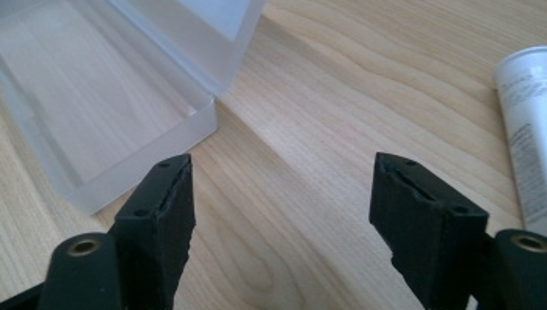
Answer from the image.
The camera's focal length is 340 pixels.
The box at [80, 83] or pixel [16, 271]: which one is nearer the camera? pixel [16, 271]
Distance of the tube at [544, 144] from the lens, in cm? 13
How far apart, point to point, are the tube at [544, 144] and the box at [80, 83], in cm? 21
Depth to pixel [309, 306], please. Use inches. 5
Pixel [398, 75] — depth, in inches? 7
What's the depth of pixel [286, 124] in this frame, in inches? 6
